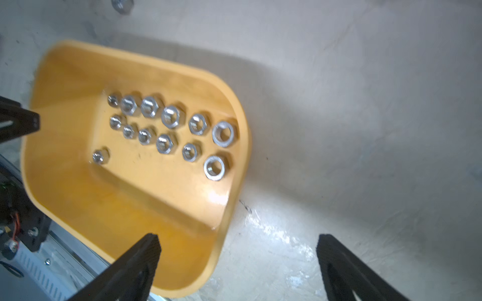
**Question:** Width across the silver nut seen at (173, 114), please. Measure in inches.
**Answer:** 1.1 inches.

